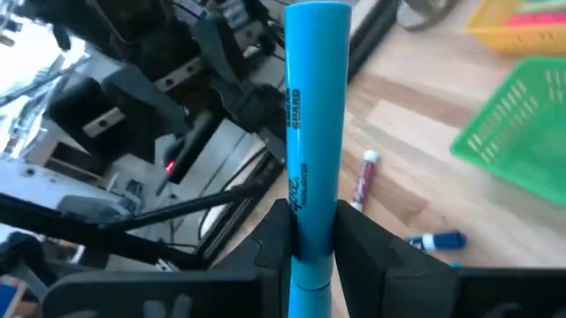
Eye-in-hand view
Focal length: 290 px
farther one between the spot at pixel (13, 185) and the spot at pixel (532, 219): The spot at pixel (13, 185)
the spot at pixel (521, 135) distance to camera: 28.3cm
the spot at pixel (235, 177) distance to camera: 69.2cm
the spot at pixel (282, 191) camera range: 54.6cm
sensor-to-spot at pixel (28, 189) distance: 318.7cm
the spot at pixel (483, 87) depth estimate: 34.1cm
